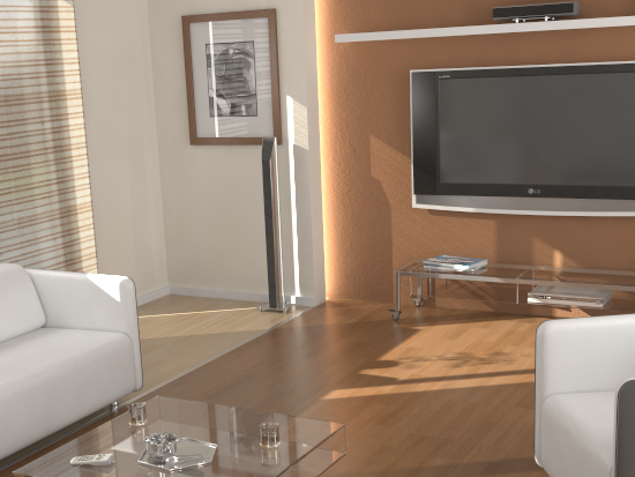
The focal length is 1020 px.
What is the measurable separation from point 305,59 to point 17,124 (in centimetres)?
190

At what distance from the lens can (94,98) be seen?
6.75m

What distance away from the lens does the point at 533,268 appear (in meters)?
6.38

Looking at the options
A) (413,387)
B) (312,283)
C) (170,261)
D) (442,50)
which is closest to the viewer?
(413,387)

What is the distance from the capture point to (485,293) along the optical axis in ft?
21.2

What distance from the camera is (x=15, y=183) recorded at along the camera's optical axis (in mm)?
6096

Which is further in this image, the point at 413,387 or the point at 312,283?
the point at 312,283

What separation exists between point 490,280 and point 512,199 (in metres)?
0.57

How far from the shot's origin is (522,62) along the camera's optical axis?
6378 mm

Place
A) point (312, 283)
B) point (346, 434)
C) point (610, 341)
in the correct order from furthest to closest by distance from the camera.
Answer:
point (312, 283) → point (346, 434) → point (610, 341)

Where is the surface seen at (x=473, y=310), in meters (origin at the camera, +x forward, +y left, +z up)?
(6.78, -1.02, -0.47)

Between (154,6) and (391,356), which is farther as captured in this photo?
(154,6)

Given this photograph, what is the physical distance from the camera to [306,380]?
546 centimetres

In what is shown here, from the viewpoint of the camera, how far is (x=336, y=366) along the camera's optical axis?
5.68m

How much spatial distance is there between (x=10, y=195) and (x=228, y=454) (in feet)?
9.84

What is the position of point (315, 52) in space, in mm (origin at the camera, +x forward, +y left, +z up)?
(6883, 16, 1228)

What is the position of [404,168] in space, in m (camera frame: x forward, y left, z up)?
(6.84, -0.57, 0.46)

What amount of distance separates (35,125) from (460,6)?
8.92 ft

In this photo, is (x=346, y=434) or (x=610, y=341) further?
(x=346, y=434)

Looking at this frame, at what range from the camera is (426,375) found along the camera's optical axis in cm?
547

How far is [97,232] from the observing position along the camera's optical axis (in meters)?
6.83

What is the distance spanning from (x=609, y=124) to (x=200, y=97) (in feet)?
8.95

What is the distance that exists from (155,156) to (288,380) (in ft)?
8.40
